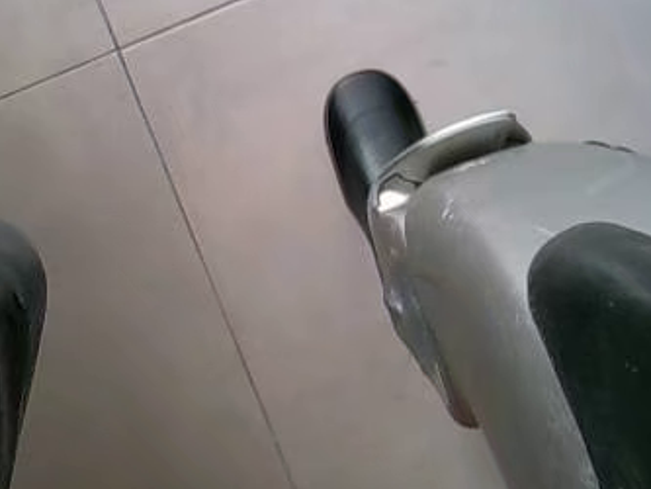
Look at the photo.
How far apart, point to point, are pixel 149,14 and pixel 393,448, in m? ~0.407 meters
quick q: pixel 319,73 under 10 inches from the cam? no
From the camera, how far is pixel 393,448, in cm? ~67.9 centimeters
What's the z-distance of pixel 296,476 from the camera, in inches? ~27.1 inches
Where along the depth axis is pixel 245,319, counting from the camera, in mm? ~660 millimeters
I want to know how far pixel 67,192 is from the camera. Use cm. ~63.8 centimeters
